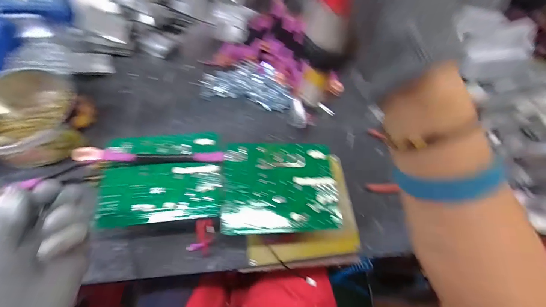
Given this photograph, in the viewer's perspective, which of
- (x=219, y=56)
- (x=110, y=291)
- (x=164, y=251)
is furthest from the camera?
(x=110, y=291)

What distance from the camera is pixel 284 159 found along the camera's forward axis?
1.075ft

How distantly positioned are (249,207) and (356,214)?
0.198 meters

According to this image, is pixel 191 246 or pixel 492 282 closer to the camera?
pixel 492 282

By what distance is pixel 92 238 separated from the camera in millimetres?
327

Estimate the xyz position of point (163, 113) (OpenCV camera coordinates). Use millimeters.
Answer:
(-205, -75, 437)

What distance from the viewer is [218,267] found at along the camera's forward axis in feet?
1.126

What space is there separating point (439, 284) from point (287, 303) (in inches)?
12.75

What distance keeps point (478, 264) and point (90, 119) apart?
0.522 metres

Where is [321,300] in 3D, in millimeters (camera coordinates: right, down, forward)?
(95, 288, 456)

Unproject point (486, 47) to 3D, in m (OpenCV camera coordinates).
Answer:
(0.360, -0.178, 0.392)

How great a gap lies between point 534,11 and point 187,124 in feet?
3.134

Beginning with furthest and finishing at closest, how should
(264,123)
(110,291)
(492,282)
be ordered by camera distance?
1. (110,291)
2. (264,123)
3. (492,282)

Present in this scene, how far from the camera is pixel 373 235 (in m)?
0.374

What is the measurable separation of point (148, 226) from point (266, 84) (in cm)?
31.7

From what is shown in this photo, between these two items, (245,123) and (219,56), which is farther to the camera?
(219,56)

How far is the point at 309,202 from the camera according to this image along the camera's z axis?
309 millimetres

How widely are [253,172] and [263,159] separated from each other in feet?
0.078

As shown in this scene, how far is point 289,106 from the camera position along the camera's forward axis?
0.437 metres

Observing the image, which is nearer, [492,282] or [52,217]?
[492,282]

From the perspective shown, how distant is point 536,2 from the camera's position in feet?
2.034

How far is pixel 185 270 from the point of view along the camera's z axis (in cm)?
33.2

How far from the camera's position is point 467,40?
0.399m
